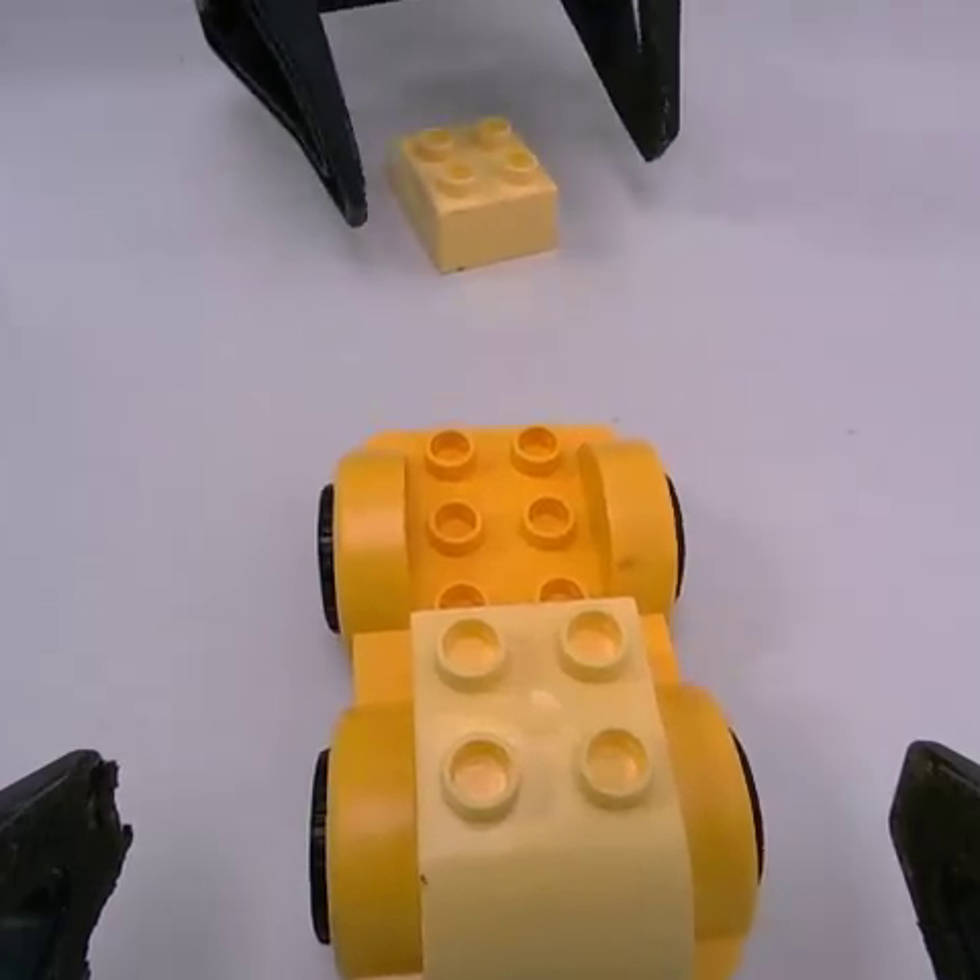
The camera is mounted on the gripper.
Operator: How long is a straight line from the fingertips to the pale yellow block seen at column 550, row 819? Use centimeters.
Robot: About 0.6 cm straight-line.
